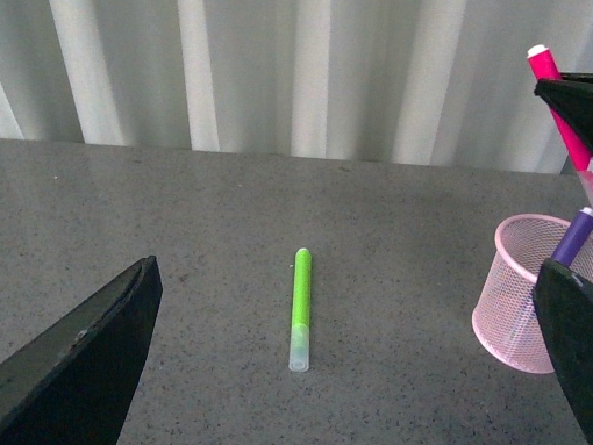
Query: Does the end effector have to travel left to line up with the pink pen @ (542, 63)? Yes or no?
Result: no
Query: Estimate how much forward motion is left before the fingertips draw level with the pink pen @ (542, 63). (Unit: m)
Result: 0.232 m
